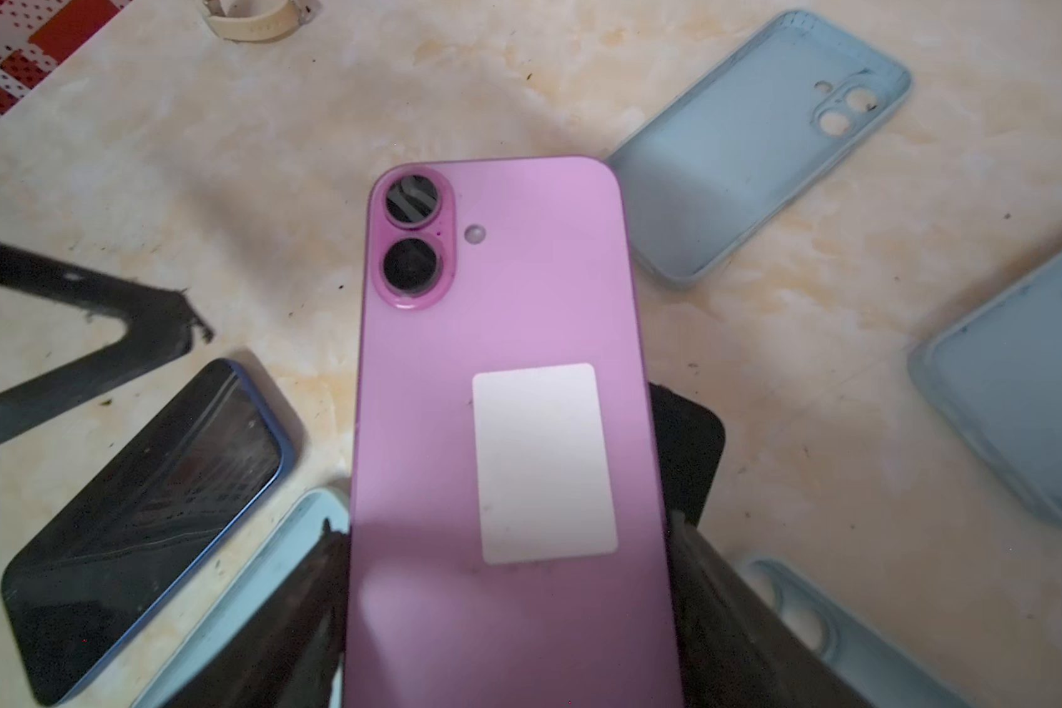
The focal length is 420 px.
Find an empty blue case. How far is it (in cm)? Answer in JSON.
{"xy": [746, 148], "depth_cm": 20.7}
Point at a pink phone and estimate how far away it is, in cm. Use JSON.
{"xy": [487, 348], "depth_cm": 10.3}
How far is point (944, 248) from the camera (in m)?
0.182
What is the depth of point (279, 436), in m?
0.194
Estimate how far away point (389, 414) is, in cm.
10.0
